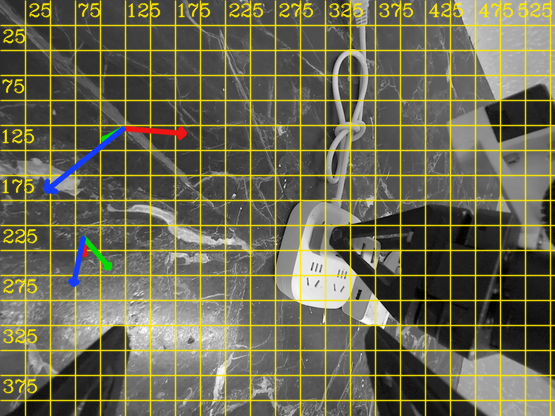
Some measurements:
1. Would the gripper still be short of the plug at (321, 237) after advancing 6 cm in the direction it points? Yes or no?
yes
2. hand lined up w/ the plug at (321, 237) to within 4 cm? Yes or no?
no
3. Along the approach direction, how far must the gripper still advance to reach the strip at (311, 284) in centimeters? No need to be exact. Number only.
11
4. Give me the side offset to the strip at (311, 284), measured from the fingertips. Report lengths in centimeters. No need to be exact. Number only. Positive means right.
6
